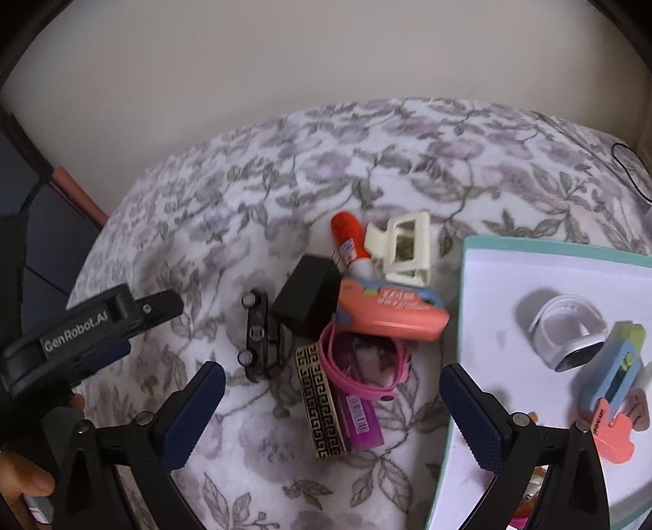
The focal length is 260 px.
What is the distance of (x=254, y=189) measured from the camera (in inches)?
12.51

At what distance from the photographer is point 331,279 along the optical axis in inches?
6.94

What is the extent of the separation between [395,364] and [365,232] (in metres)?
0.096

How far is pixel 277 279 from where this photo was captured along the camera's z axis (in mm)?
229

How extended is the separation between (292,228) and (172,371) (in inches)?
7.63

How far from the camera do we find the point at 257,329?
0.175m

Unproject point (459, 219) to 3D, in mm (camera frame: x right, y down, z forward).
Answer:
(115, -42, 201)

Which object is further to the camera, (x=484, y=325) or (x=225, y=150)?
(x=225, y=150)

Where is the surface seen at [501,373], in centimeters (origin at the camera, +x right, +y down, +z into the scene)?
(11.5, 6.8, 12.8)

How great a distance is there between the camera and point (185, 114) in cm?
49.5

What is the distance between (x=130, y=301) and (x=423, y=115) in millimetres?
386

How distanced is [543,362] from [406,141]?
272mm

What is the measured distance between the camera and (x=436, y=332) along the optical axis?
0.464ft

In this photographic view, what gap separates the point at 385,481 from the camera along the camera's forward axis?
118mm

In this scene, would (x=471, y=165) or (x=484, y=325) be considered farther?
(x=471, y=165)

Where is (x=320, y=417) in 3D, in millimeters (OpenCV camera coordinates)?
(-3, 96, 142)

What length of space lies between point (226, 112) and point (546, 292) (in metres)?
0.630

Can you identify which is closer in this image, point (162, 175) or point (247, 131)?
point (247, 131)

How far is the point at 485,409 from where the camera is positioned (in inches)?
2.52

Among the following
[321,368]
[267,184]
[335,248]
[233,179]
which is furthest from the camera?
[233,179]

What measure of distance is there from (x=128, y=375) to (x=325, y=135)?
42.1 cm

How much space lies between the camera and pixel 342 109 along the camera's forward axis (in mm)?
378

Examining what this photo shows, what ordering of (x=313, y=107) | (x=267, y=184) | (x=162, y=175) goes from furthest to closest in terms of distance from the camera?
(x=162, y=175) → (x=313, y=107) → (x=267, y=184)
